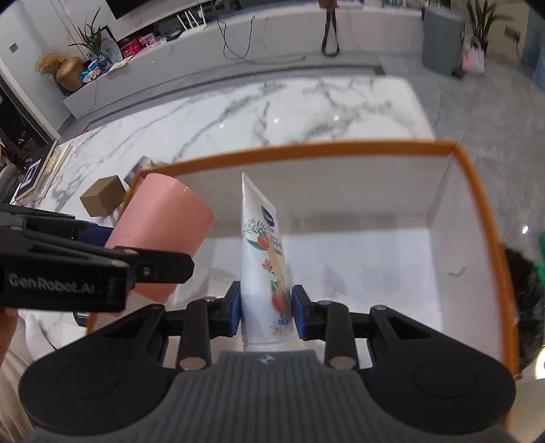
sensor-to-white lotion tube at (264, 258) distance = 13 cm.
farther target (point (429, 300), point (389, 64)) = Point (389, 64).
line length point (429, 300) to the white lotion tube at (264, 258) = 18 cm.
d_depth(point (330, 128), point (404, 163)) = 17 cm.
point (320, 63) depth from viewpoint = 122 cm.
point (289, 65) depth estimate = 127 cm.
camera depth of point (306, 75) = 118 cm.
